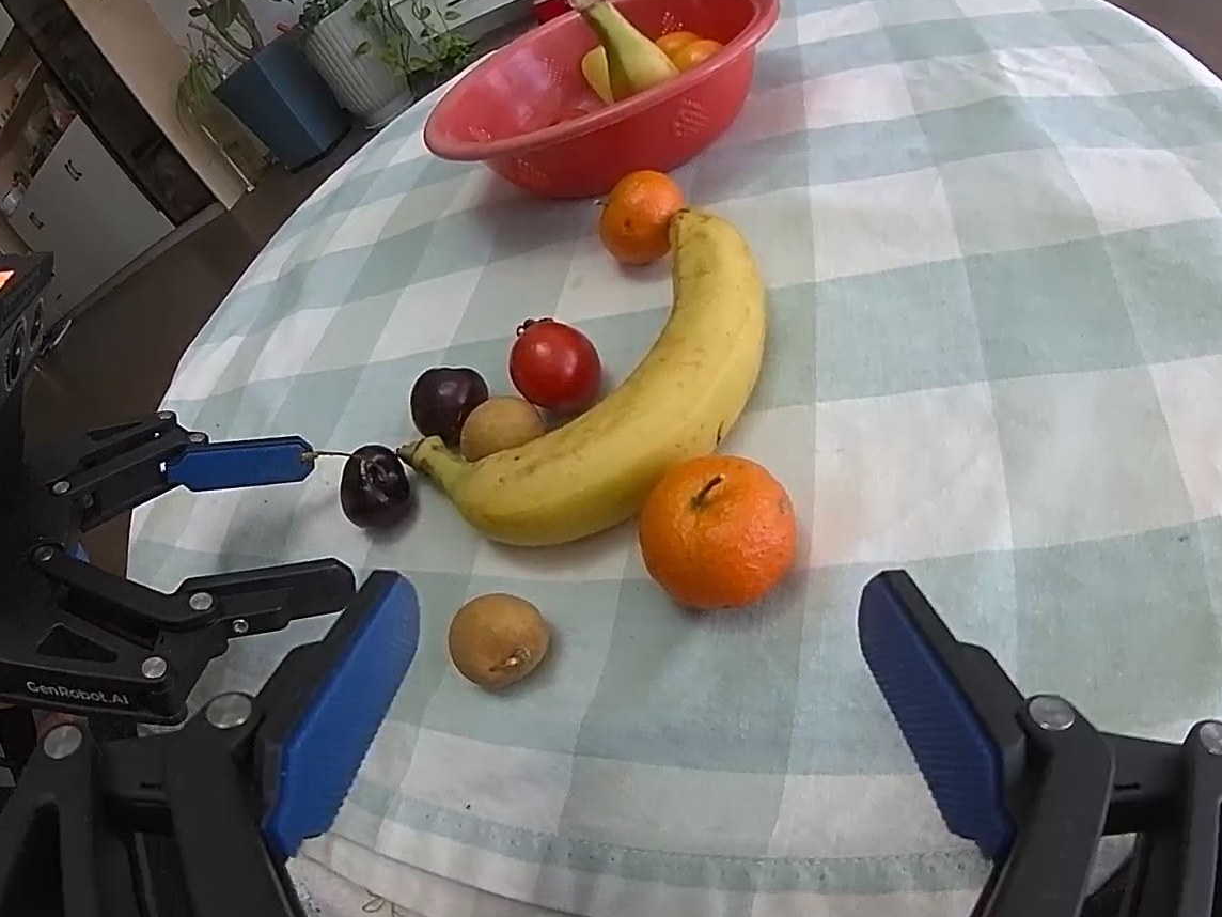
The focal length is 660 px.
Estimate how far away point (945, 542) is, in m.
0.149
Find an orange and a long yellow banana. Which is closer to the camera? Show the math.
Orange: pixel (718, 537), depth ≈ 14.6 cm
Long yellow banana: pixel (558, 488), depth ≈ 17.6 cm
Comparison: 14.6 < 17.6
Closer: orange
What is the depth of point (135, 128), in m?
2.321
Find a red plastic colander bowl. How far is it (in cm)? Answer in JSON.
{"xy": [481, 126], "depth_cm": 34.5}
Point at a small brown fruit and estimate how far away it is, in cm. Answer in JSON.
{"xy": [499, 638], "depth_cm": 16.0}
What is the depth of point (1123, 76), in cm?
22.5
